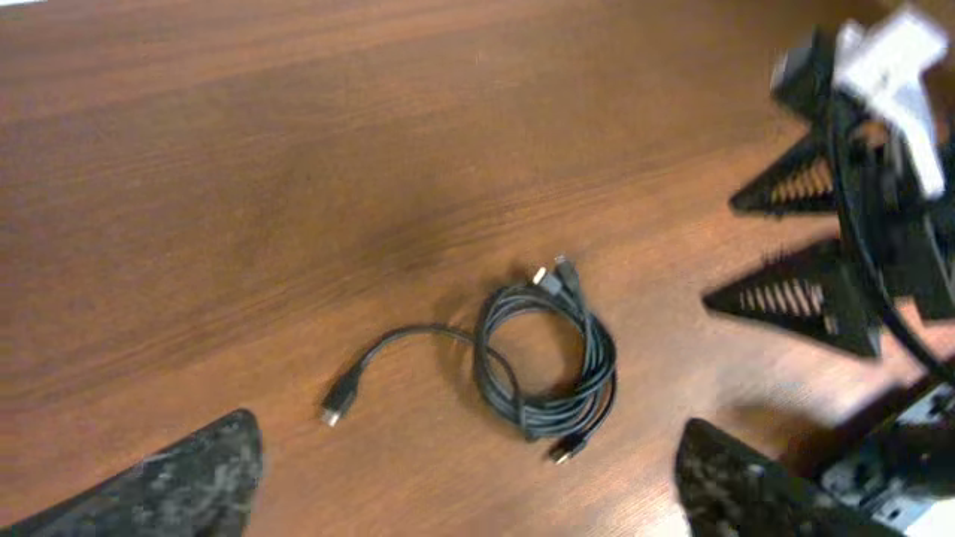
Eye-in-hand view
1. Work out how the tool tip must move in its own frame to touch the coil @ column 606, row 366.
Right by 4.4 inches, down by 7.6 inches, forward by 10.9 inches.
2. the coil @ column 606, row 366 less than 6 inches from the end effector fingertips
No.
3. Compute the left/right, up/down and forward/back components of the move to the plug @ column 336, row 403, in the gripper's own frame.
Left by 4.5 inches, down by 7.7 inches, forward by 9.1 inches.
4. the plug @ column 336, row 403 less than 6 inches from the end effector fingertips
No.
